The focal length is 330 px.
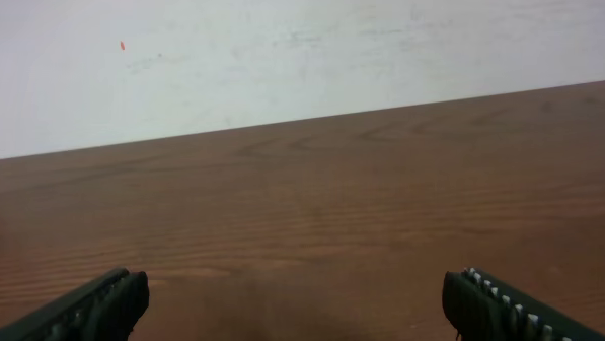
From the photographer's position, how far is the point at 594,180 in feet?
1.311

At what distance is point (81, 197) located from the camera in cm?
45.6

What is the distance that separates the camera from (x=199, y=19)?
516 mm

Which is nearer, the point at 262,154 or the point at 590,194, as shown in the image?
the point at 590,194

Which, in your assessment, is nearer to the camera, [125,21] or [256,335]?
[256,335]

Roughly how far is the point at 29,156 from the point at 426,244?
68.0 centimetres

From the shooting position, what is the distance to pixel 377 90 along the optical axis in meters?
0.614

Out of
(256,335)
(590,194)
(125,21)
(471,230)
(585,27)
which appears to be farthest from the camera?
(585,27)

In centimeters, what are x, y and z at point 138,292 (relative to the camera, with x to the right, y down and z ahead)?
(-5.0, 3.7, 9.9)

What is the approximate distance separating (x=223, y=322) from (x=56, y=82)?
1.674 ft

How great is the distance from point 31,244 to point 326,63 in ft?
1.623

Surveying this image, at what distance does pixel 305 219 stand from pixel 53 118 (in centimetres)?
49.9

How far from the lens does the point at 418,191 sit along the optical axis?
0.407m

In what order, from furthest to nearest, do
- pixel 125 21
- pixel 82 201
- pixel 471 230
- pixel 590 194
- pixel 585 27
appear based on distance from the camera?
pixel 585 27 → pixel 125 21 → pixel 82 201 → pixel 590 194 → pixel 471 230

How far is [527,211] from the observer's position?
36.1 cm

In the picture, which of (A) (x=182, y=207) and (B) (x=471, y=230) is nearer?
(B) (x=471, y=230)

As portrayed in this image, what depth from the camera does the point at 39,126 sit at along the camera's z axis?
22.31 inches

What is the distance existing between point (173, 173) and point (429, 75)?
480 millimetres

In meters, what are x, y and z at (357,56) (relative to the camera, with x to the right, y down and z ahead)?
(0.095, -0.200, 0.577)

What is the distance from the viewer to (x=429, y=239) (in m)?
0.338

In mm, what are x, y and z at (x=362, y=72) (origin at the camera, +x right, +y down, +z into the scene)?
(107, -176, 593)

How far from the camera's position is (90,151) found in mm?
582

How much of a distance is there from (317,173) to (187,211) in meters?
0.179
